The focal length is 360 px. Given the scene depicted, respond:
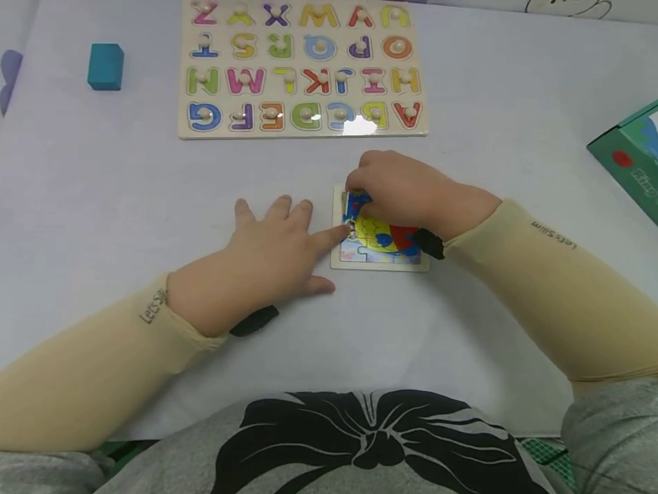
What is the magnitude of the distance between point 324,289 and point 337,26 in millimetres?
387

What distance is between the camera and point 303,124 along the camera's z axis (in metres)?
0.431

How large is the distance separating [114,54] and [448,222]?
448mm

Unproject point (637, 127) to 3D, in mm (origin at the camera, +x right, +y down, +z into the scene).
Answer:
(359, -155, 390)

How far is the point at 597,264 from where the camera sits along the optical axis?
254mm

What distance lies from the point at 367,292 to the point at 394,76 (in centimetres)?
30.7

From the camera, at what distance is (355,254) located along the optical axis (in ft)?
1.298

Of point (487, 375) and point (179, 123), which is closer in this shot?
point (487, 375)

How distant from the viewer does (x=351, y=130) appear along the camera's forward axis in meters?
0.431

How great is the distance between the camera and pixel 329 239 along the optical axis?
14.21 inches

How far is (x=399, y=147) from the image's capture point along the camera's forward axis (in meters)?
0.440

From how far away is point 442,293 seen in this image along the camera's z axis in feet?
1.275

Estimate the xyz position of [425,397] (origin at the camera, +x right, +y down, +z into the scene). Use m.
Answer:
(0.079, 0.137, 0.289)

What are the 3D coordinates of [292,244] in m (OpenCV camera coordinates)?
(-0.031, -0.003, 0.318)

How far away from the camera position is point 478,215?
28.2cm

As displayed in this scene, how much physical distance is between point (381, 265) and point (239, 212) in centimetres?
16.1

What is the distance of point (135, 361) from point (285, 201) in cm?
20.6

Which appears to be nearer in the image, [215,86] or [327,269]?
[327,269]

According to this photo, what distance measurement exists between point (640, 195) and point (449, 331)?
0.307 m

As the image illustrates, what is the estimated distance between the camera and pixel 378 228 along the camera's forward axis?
403 mm
